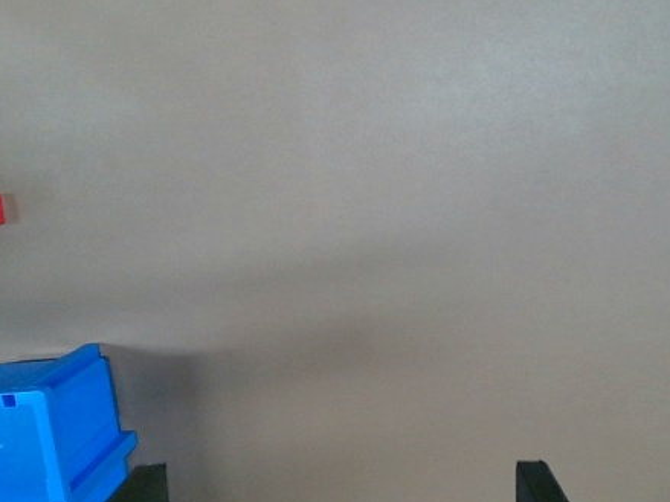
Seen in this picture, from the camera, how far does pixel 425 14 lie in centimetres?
61.7

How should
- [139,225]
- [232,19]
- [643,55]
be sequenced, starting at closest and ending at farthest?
[643,55] < [232,19] < [139,225]

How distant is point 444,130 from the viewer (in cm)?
63.3

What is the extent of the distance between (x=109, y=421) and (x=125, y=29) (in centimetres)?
44.9

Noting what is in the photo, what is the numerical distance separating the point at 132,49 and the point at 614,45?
520 mm

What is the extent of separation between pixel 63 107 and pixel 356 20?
346mm

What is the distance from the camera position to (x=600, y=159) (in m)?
0.613

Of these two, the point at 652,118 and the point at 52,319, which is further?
the point at 52,319

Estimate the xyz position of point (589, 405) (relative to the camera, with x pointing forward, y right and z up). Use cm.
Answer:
(65.7, 29.5, -17.8)

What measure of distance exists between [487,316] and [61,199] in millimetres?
511

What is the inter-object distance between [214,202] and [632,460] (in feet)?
1.872

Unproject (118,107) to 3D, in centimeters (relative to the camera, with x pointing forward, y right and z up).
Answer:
(68.4, -24.2, 16.1)

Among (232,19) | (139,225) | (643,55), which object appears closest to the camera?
(643,55)

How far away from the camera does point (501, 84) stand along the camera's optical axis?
2.023 feet

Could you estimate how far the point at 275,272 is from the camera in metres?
0.688

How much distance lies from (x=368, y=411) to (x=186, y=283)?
262 millimetres

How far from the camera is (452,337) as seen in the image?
26.36 inches

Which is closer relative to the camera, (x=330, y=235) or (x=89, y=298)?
(x=330, y=235)

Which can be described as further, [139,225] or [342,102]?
[139,225]

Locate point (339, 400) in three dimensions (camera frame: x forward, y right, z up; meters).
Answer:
(0.702, 0.007, -0.178)

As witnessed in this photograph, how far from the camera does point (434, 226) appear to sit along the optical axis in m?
0.652

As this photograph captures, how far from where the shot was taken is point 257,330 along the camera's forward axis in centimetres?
70.3

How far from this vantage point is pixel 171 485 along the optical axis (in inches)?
29.68
